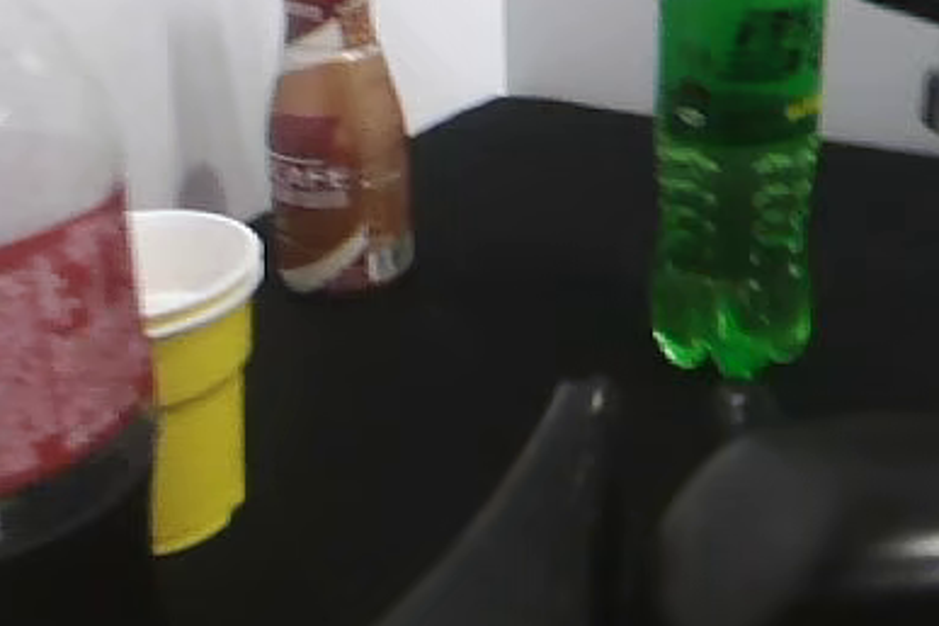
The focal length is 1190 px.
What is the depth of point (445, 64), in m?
0.737
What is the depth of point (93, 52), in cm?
49.0
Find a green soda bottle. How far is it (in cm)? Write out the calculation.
Position in the image: (738, 107)
Edges: (655, 159), (812, 164)
Apparent size = √((812 − 655)² + (164 − 159)²) = 157 px
True size ≈ 5.8 cm
Depth = focal length × true size / apparent size = 1190 × 5.8 / 157 = 44.0 cm
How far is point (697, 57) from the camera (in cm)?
41.1
